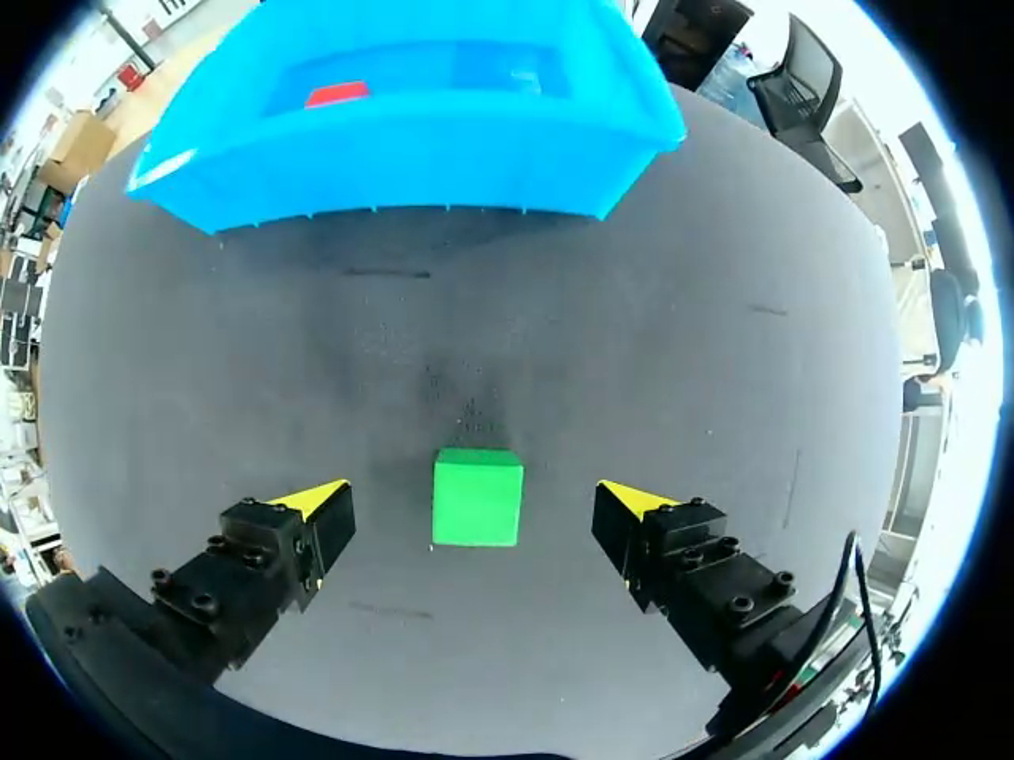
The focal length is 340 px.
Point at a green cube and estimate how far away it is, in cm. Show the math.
Pixel: (476, 496)
Edge pixels: (433, 497), (522, 497)
Size in pixels = 522 − 433 = 89 px
Physical size ≈ 2.9 cm
Depth = focal length × physical size ÷ size in pixels = 340 × 2.9 ÷ 89 = 11.1 cm
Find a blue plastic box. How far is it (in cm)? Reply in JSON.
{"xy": [395, 157], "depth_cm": 9.8}
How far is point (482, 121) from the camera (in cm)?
7.9
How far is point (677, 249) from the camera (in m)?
0.140
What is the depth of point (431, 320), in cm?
13.3
